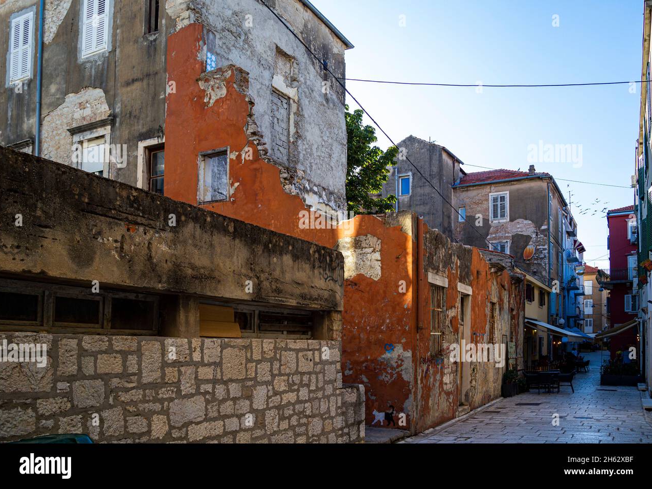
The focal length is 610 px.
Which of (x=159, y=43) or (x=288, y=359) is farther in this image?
(x=159, y=43)

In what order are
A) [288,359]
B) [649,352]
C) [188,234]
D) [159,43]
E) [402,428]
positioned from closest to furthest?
[188,234]
[288,359]
[402,428]
[159,43]
[649,352]

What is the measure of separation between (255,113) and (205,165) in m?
2.37

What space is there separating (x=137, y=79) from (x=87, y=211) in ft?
31.6

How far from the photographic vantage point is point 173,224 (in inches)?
199

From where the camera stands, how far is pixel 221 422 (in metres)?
5.54

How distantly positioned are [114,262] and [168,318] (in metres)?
0.96

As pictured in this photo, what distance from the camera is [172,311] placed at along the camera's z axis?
5.32m

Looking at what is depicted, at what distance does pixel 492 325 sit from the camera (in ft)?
57.6

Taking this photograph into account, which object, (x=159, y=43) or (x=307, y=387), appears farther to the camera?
(x=159, y=43)

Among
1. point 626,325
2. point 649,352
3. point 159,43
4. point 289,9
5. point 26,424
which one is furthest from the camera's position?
point 626,325

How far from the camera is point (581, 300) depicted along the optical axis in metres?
55.4

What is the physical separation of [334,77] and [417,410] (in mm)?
10394

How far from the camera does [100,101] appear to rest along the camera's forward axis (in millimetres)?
13596

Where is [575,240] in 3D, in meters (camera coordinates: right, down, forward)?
(18.38, -0.28, 44.65)

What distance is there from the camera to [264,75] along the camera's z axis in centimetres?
1438

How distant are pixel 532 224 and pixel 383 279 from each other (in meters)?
23.4

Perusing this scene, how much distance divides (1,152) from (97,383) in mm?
1678

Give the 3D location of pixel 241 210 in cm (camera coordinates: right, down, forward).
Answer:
(-162, -65, 1167)

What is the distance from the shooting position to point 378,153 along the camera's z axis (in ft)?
72.5

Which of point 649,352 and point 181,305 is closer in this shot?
point 181,305

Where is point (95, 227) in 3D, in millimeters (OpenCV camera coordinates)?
(-1662, -120, 4372)

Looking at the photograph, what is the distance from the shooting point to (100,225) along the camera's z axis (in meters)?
4.41
